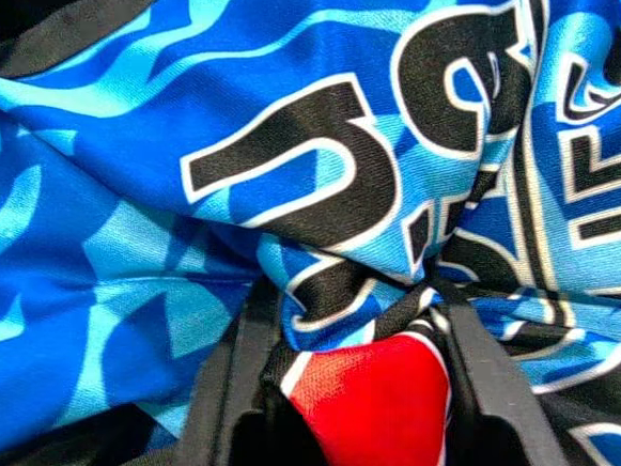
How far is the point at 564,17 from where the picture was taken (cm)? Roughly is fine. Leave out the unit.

9

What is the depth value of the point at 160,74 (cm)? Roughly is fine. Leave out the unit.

9

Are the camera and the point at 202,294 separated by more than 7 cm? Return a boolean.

True

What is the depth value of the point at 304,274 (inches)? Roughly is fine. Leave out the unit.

3

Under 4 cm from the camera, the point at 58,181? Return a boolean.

False

